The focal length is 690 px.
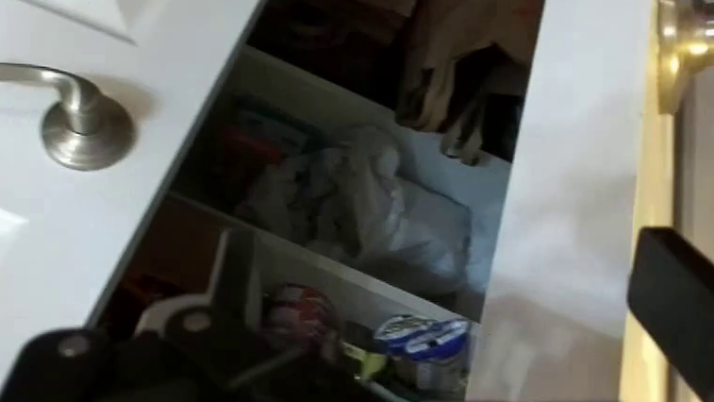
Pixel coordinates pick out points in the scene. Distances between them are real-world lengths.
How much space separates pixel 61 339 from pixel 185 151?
0.444 m

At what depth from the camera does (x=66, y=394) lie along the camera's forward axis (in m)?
0.094

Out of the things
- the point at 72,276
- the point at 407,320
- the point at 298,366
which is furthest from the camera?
the point at 407,320

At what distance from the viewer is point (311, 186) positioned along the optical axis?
1.166 metres

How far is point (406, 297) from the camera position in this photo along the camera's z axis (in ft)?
2.951

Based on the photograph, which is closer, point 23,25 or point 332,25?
point 23,25

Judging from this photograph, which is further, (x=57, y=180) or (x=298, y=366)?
(x=57, y=180)

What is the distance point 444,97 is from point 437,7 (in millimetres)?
162

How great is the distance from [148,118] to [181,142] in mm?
33

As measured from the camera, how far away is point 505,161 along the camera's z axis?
113.8 centimetres

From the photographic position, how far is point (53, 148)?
0.487 m

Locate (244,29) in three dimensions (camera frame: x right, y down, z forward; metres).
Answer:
(-0.102, -0.155, 0.618)

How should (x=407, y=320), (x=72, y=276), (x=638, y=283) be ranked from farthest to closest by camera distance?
(x=407, y=320), (x=72, y=276), (x=638, y=283)

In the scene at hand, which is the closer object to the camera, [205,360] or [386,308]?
[205,360]

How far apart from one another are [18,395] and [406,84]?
0.969 m

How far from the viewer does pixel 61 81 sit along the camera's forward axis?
0.471 meters

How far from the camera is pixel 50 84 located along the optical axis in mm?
474

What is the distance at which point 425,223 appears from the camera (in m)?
1.095

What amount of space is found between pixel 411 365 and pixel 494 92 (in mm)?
426

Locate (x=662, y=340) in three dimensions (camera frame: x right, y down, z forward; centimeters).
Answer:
(6.5, 3.0, 15.2)

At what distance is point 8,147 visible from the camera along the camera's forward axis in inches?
19.16

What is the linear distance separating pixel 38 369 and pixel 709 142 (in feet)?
2.484

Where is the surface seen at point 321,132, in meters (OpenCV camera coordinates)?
(-0.062, -0.116, 1.170)
